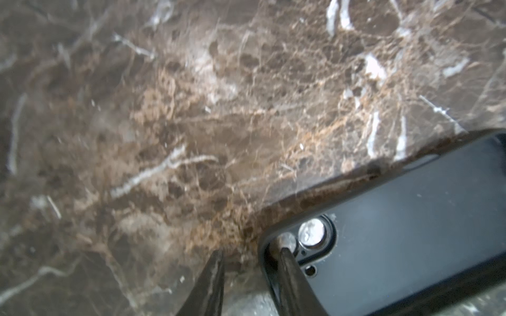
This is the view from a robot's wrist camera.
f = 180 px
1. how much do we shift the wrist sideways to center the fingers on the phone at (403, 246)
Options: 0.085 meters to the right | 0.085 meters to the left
0.085 meters to the right
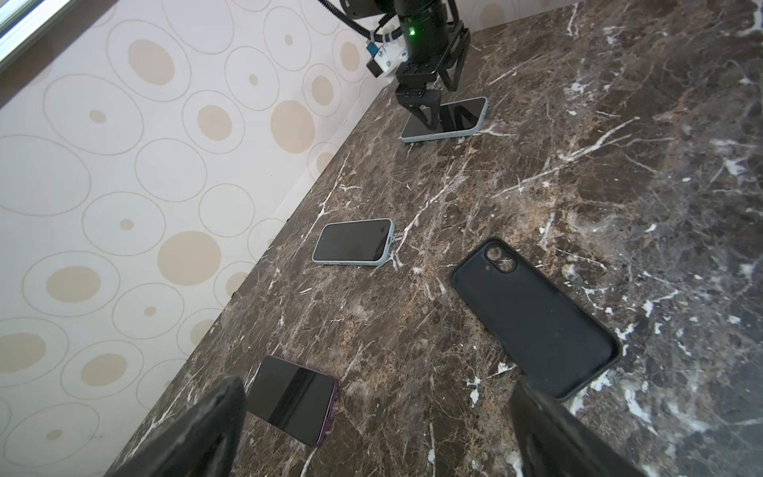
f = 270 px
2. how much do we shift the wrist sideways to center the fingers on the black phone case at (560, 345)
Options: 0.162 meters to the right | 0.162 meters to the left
0.162 meters to the right
